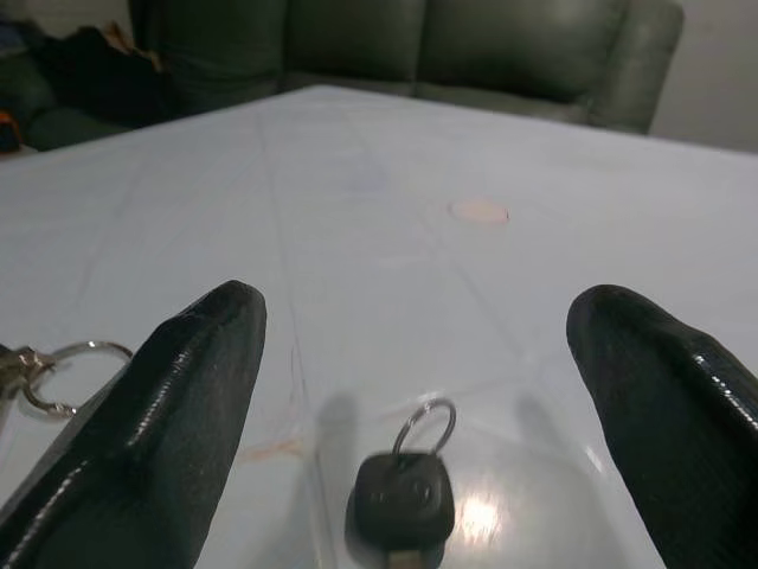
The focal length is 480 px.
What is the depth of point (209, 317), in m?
0.079
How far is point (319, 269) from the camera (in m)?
0.298
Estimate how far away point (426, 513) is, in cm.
14.4
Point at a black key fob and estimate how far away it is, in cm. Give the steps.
Location: (403, 499)
Edges: (354, 483), (450, 483)
Apparent size = 450 - 354 = 96 px
Physical size ≈ 3.1 cm
Distance = focal length × physical size / apparent size = 480 × 3.1 / 96 = 15.5 cm
